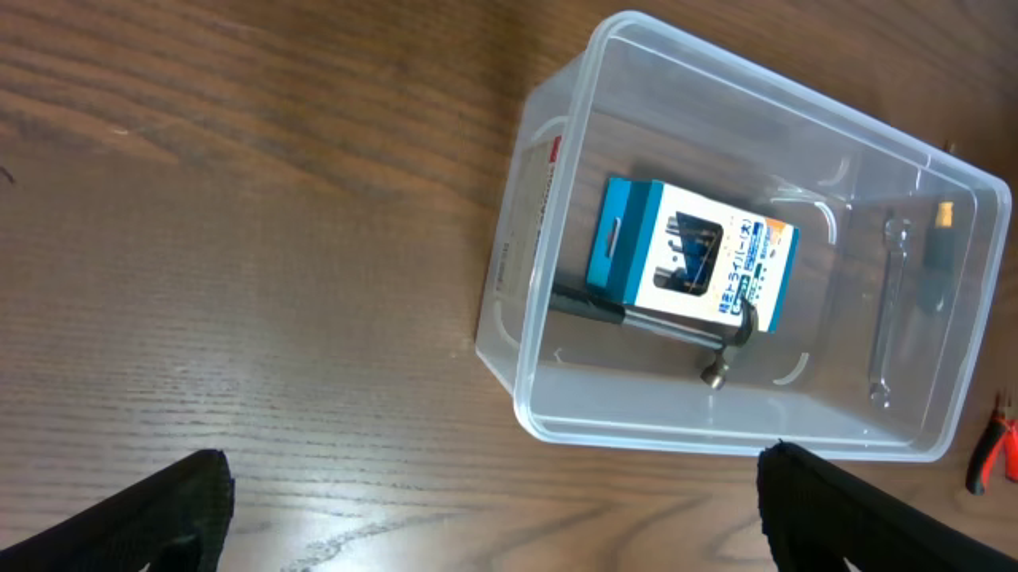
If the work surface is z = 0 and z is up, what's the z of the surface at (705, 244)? ~3.2 centimetres
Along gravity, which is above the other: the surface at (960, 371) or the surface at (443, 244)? the surface at (960, 371)
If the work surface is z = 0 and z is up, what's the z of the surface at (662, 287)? ~3.0 centimetres
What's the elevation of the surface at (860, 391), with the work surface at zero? ~3.7 centimetres
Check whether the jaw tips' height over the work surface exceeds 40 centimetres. no
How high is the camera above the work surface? ~28.8 centimetres
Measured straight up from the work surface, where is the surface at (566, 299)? ~1.7 centimetres
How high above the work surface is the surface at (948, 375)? ~9.4 centimetres
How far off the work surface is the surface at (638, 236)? ~2.9 centimetres
